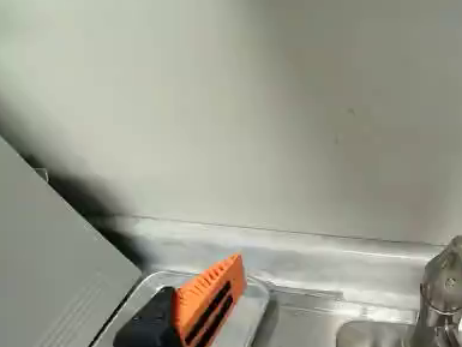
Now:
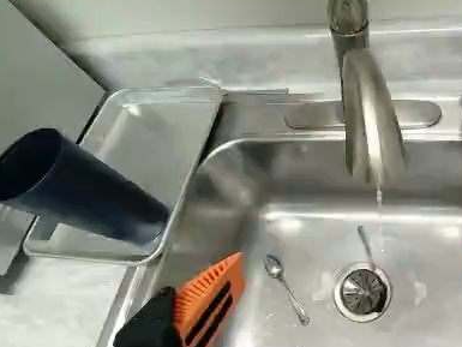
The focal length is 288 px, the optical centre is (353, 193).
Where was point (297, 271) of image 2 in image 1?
out of view
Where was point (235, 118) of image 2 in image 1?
[282, 326]
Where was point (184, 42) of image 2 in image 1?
[240, 240]
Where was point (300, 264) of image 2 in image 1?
out of view
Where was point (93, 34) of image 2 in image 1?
[147, 215]
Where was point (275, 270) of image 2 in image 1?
out of view
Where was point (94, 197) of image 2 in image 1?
out of view
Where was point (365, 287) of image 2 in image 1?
out of view
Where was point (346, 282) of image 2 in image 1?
out of view
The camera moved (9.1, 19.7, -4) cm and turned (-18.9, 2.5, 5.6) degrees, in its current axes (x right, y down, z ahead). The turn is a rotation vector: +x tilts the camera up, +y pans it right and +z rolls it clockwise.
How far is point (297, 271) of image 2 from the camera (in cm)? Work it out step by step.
Same point in image 1: out of view, so can't triangulate
Depth by eye: about 58.5 cm
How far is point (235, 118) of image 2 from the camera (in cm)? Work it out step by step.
Same point in image 1: (282, 326)
Lens distortion: small
Corrected for the turn = (282, 326) rotated by (18.9, -2.5, -5.6) degrees = (283, 230)
Parallax in y = 230 - 118 = 112 px
Pixels from centre = 230 - 193 = 37 px
Depth = (focal length * move down - pixels from centre * move ahead) / parallax = (288 * 19.7 - 37 * (-4)) / 112 = (5673.6 - (-148)) / 112 = 5821.6 / 112 = 52.0 cm
